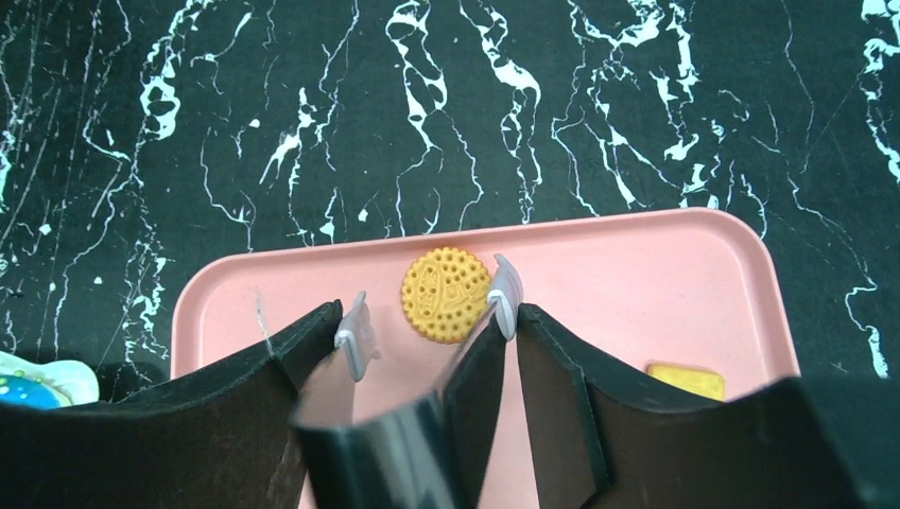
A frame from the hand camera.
Is the pink tray at (654,280) leftwards compared to the claw?
No.
tcp to the yellow dotted biscuit at (445,286) along the approach axis, how far
Roughly is fine.
6 centimeters.
Gripper pointing at the yellow dotted biscuit at (445,286) with under 4.6 centimeters of offset from its axis?
No.
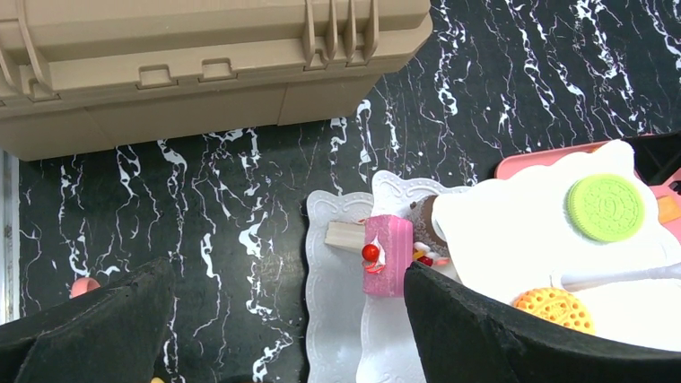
Is the round green pastry at (606,204) leftwards compared to the claw?
No.
tcp to the pink pastry at (388,230) along the approach axis, how far
Roughly is fine.
11 centimeters.
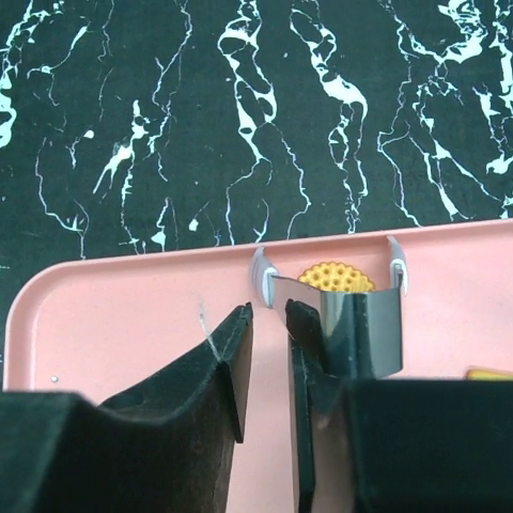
Is the yellow dotted biscuit at (332,277) leftwards compared to the claw?
No.
tcp to the pink tray at (499,307) along the approach axis, how far
Roughly is fine.
5 centimeters.
